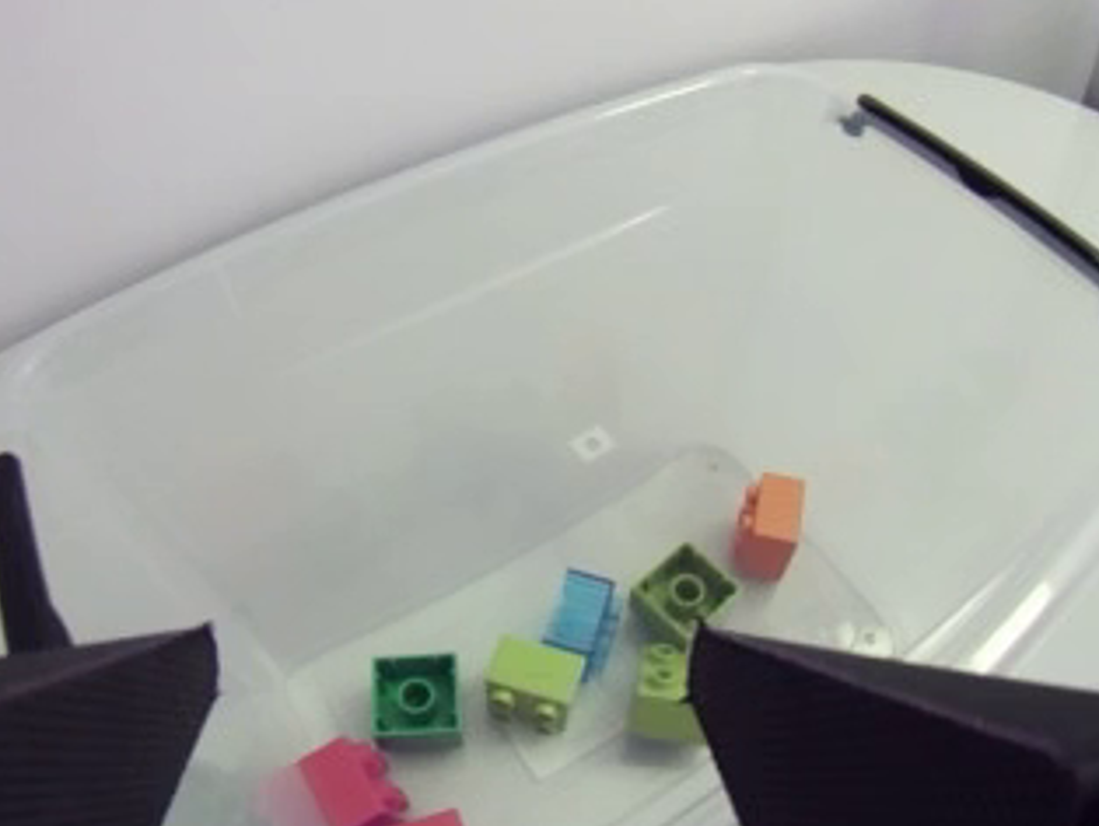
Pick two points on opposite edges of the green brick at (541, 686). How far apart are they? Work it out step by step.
True size ≈ 3.0 cm
Edge pixels: (488, 672), (572, 695)
Size in pixels = √((572 - 488)² + (695 - 672)²) = 87 px
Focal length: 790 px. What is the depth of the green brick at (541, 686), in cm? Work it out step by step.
Depth = focal length · true size / size in pixels = 790 · 3.0 / 87 = 27.2 cm
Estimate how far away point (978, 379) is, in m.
0.220
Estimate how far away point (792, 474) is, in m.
0.320
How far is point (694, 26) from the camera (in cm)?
58.0
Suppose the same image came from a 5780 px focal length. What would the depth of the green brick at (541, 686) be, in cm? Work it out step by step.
Depth = focal length · true size / size in pixels = 5780 · 3.0 / 87 = 199.3 cm
